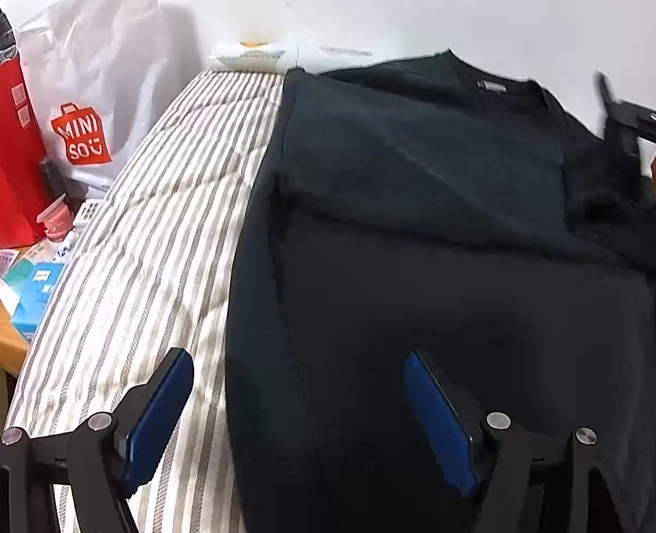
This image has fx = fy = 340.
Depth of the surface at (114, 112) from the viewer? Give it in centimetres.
Around 32.1 centimetres
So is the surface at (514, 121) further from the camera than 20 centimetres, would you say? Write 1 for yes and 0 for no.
1
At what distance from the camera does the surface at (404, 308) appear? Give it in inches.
Around 6.8 inches
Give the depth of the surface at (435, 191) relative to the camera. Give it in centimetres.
Around 22.1 centimetres
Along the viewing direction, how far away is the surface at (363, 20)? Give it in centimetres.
Around 35.7 centimetres
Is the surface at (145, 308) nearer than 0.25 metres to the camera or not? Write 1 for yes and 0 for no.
1
